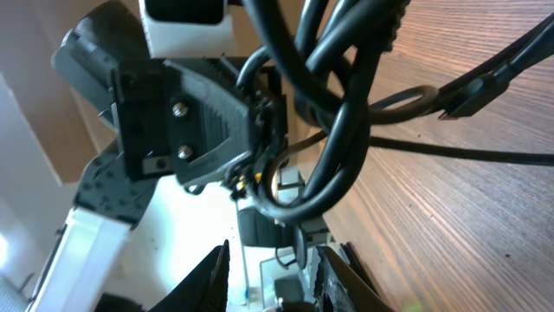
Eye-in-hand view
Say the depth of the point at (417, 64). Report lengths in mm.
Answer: around 287 mm
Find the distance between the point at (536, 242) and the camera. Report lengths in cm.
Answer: around 19.3 cm
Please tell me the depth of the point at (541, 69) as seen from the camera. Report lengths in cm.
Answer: around 17.6 cm
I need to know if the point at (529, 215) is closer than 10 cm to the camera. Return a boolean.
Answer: false
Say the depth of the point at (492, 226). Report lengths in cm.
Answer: around 22.5 cm
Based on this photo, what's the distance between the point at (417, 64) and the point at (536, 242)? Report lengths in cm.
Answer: around 18.3 cm
